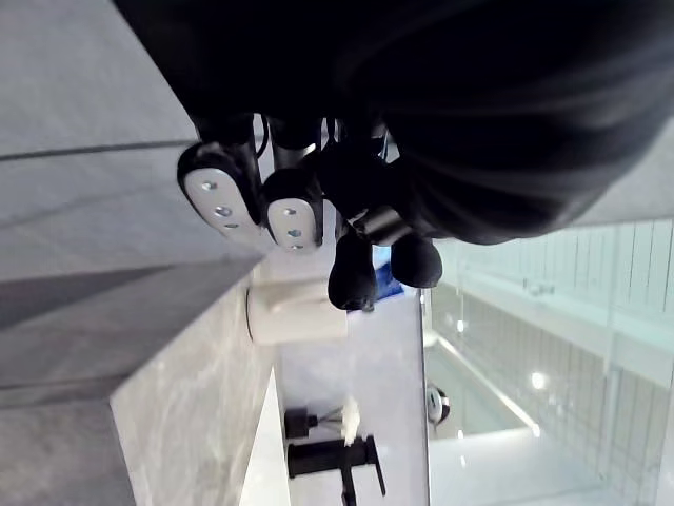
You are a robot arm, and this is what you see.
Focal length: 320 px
I need to know which is nearer the camera, the black faucet at 332,459 or the point at 131,140.

The point at 131,140 is the nearer one.

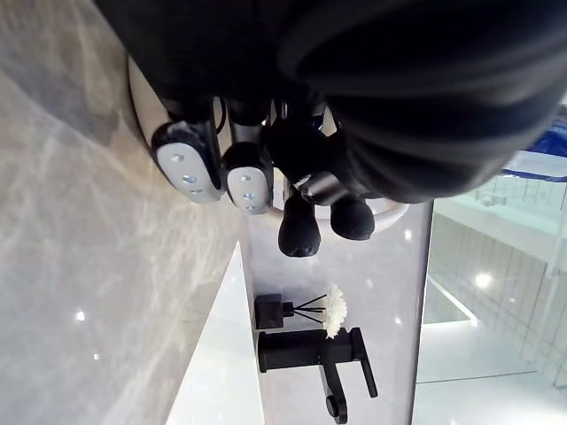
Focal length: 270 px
I need to know which is nearer the camera, the point at 300,183 or the point at 415,328.

The point at 300,183 is the nearer one.

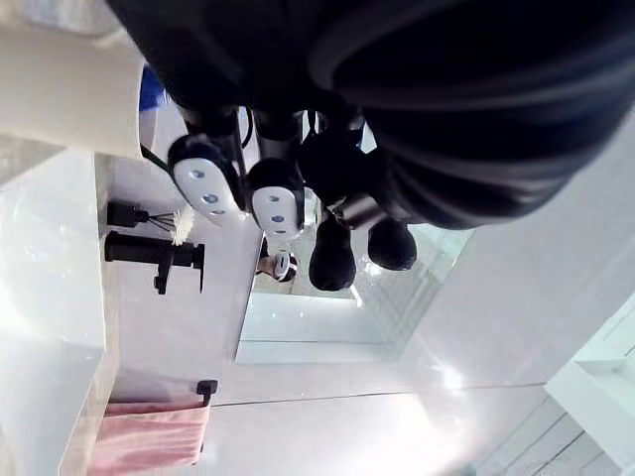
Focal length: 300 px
I need to know which is nearer the camera, the point at 146,220 or the mug at 62,88.

The mug at 62,88 is the nearer one.

